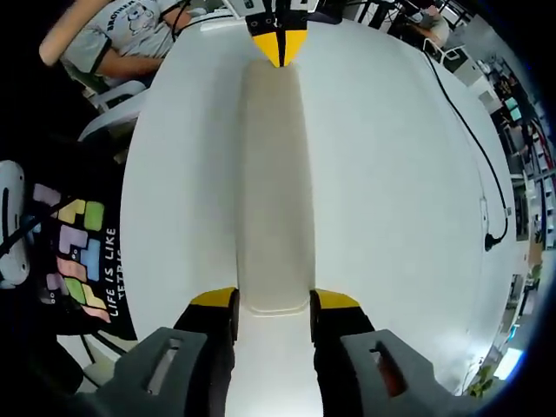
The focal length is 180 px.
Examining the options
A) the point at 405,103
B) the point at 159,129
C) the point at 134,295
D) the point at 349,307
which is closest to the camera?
the point at 349,307

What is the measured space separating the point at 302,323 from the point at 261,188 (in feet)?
0.410

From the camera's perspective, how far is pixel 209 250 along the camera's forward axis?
147 millimetres

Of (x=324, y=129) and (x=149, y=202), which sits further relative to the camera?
(x=324, y=129)

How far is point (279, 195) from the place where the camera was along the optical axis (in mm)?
126

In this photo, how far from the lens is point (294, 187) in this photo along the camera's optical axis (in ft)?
0.418

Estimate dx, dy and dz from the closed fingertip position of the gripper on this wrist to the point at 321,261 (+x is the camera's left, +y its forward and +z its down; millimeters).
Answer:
(-29, 24, -9)

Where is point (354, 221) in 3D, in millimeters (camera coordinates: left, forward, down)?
(-73, 159, 13)

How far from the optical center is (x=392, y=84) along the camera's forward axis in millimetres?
195

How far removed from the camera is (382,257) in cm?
15.6

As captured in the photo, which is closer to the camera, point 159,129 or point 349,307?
point 349,307

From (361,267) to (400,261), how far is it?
0.172 ft

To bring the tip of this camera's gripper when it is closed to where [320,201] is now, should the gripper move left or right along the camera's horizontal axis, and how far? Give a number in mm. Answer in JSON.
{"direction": "right", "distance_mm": 28}

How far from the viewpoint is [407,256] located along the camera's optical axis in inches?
6.19

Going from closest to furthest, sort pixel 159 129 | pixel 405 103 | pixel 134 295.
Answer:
pixel 134 295
pixel 159 129
pixel 405 103

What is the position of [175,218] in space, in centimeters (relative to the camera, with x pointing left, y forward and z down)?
(9.0, 14.9, 1.0)

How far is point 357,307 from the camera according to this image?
7.8 cm

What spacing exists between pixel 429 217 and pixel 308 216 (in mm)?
171

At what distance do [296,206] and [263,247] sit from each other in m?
0.036

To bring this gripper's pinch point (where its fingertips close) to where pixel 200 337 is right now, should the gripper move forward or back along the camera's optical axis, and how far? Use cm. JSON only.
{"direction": "back", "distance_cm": 7.3}

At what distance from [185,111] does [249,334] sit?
23.7cm

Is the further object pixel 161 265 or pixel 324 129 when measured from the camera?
pixel 324 129

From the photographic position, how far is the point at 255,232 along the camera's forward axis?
12.2 cm

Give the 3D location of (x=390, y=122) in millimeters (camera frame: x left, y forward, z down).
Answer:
(-145, 180, -109)

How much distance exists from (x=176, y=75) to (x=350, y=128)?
23.5cm

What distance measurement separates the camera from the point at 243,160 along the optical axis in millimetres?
131

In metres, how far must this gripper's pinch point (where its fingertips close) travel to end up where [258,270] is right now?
0.028
